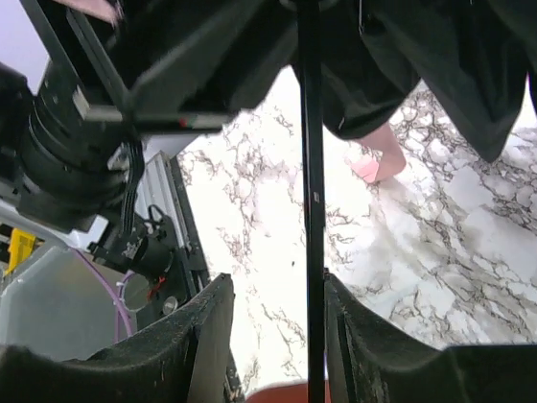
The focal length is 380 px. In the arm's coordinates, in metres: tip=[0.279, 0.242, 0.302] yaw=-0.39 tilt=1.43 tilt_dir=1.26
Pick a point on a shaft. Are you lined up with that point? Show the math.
Shaft: pixel (311, 193)
Spot straight below the gripper: (428, 384)
Offset right in the image ≈ 0.028 m, after correcting for the viewing angle (in raw pixels, the point is left of the landing spot)
Offset up in the image ≈ 0.017 m
Image right, in the arm's axes = (cos(yaw), sin(yaw)) = (cos(-0.39), sin(-0.39)) = (0.925, -0.380)
Image up, in the arm's axes = (-sin(yaw), cos(yaw)) = (0.380, 0.925)
Move = offset right · image right + offset up · image up = 0.028 · (0.925, -0.380) + 0.017 · (0.380, 0.925) = (0.032, 0.005) m
New position = tip + move = (0.279, 0.242) + (0.032, 0.005) = (0.311, 0.247) m
Length of the move = √(0.032² + 0.005²) = 0.032 m
Lined up (within 0.02 m)? 0.032 ≥ 0.02, so no
